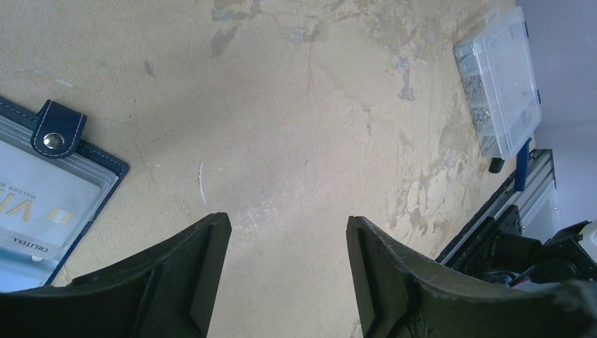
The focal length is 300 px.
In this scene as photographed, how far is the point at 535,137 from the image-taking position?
2.201ft

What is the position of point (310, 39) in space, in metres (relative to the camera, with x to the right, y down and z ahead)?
(0.007, -0.133, 0.304)

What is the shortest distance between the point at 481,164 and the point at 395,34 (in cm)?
28.1

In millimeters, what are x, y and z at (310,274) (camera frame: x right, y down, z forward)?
(8, 110, 323)

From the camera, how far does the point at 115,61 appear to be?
213mm

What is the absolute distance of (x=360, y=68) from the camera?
34.4cm

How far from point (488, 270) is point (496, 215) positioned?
103mm

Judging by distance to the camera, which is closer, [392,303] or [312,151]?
[392,303]

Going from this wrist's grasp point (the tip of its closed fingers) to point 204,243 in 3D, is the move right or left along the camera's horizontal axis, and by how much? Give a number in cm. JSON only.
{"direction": "left", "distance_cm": 2.9}

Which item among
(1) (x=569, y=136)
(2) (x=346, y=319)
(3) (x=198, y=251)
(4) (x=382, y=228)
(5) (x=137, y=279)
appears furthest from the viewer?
(1) (x=569, y=136)

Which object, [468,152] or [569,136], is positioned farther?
[569,136]

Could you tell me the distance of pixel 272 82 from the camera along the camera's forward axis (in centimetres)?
28.4

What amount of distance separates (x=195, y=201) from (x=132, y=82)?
0.102m

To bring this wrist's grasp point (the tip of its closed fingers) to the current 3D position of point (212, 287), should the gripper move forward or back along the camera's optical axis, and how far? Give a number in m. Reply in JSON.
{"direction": "back", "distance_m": 0.025}

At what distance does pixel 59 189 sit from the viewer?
189mm

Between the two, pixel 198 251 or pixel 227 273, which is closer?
pixel 198 251

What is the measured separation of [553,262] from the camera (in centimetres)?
42.0

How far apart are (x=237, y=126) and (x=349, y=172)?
14.1 centimetres

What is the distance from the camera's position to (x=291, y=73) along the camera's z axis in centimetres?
29.5

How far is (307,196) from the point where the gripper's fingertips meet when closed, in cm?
16.6

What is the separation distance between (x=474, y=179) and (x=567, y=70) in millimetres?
310

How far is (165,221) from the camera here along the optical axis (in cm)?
23.9

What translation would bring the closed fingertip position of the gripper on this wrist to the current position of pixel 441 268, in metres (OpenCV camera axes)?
(0.046, 0.003, -0.065)

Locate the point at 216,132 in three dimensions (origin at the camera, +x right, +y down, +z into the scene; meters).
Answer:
(-0.074, -0.033, 0.257)

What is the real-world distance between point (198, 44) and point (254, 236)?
0.571ft

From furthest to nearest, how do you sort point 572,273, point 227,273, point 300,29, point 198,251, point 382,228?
point 572,273, point 382,228, point 300,29, point 227,273, point 198,251

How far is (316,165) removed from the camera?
0.318m
